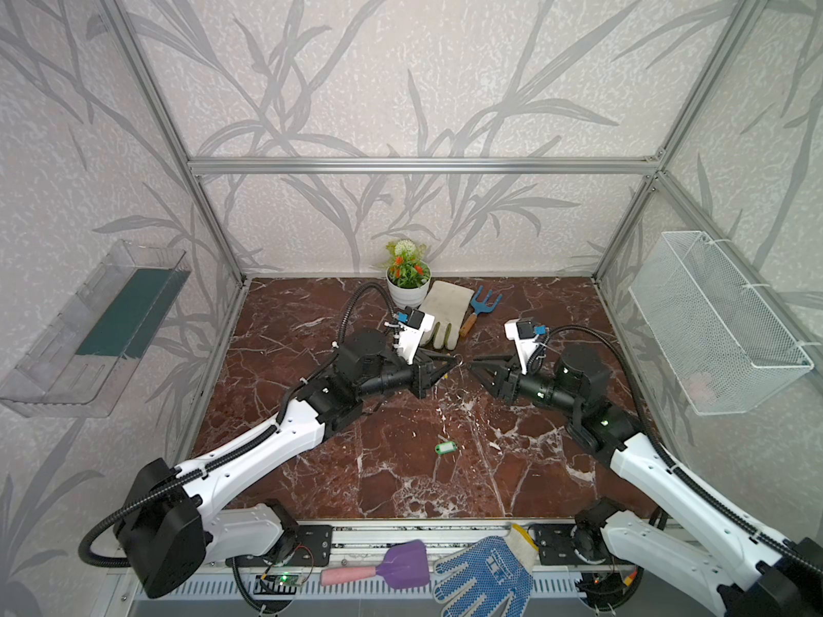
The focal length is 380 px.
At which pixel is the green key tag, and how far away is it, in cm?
(443, 448), 88.0 cm
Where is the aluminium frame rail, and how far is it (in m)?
(196, 164), 0.959 m
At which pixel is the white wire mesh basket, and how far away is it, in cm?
(715, 358), 79.5 cm
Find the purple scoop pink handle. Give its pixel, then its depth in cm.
(406, 564), 72.6 cm
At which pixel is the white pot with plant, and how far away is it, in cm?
(409, 273), 102.8 cm
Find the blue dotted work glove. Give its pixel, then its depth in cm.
(503, 566), 72.4 cm
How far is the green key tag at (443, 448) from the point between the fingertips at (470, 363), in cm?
27.4
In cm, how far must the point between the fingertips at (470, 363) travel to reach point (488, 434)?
28.0
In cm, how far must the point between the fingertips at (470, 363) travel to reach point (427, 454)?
28.8
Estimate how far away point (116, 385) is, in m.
0.61
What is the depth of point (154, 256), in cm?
88.2
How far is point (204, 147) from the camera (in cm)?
94.9
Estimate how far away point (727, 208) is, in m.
0.81
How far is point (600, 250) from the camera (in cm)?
121.8
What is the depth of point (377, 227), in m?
1.15
